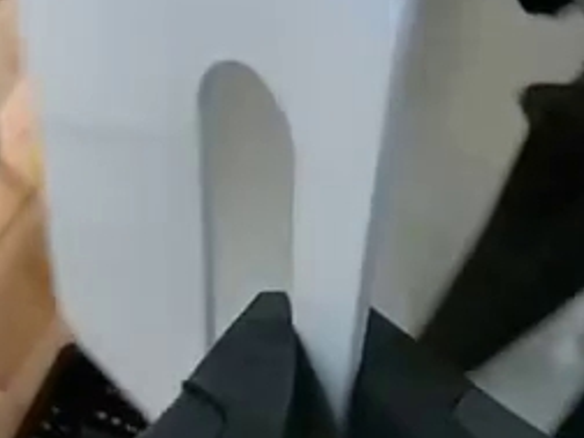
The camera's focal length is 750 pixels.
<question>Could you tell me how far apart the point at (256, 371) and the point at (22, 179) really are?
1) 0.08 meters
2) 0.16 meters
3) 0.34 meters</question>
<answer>3</answer>
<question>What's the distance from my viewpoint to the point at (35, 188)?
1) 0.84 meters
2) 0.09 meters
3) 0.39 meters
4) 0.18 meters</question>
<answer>3</answer>
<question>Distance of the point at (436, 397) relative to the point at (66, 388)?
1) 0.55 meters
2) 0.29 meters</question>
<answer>2</answer>
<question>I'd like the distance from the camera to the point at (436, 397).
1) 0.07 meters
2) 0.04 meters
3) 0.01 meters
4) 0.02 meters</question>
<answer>1</answer>
